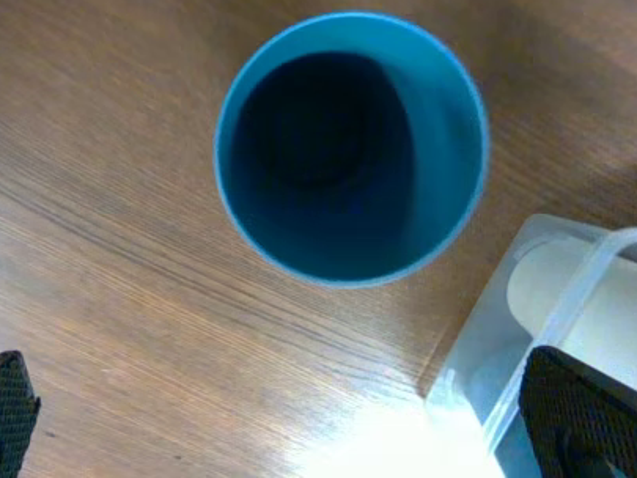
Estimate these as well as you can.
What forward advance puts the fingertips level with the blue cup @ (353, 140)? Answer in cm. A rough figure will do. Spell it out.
twenty-four centimetres

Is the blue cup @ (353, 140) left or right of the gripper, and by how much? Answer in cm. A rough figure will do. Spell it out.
right five centimetres

